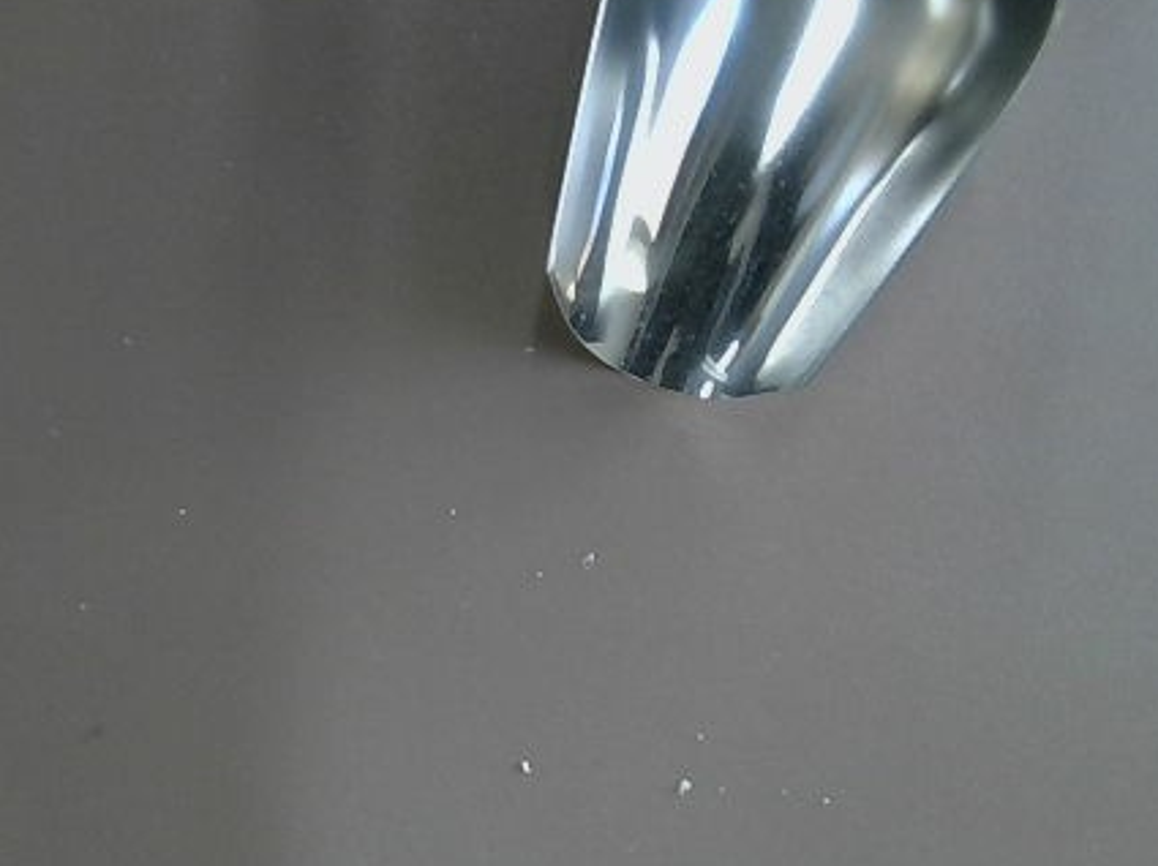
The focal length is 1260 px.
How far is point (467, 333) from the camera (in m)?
0.313
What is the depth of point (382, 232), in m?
0.310
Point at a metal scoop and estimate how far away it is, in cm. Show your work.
Position in the image: (799, 102)
Edge pixels: (590, 52), (984, 137)
Size in pixels = sqrt((984 - 590)^2 + (137 - 52)^2) = 403 px
Real size ≈ 9.5 cm
Distance from the camera = focal length * real size / size in pixels = 1260 * 9.5 / 403 = 29.7 cm
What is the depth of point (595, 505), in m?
0.317
